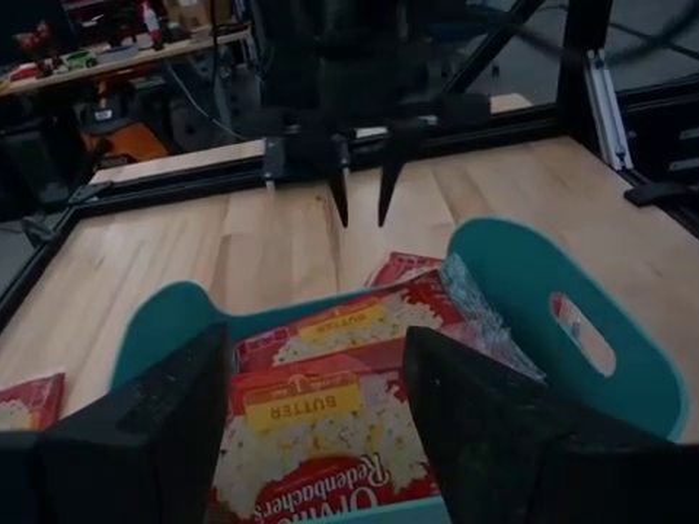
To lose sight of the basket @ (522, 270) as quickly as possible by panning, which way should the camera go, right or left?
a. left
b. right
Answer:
a
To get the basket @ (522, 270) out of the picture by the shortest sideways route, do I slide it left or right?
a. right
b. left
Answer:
a
